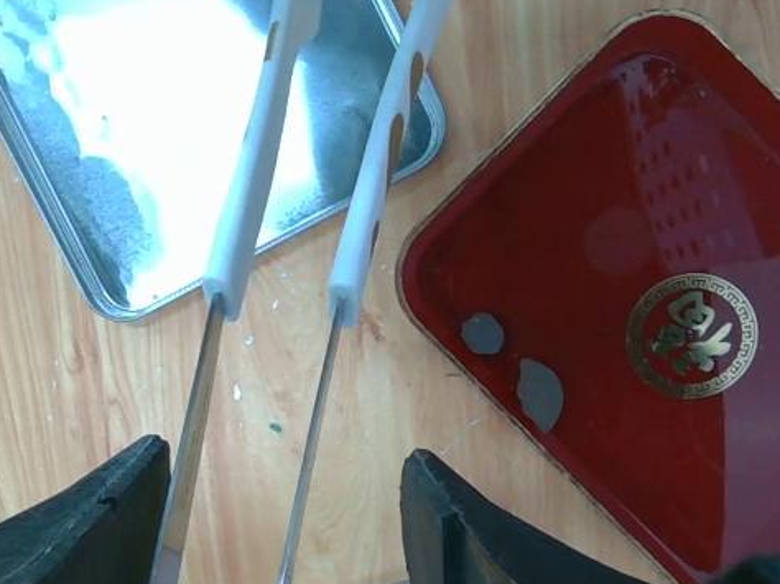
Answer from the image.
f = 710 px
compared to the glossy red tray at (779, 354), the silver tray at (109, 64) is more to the left in this shot.
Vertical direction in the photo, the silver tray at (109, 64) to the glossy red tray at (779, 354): down.
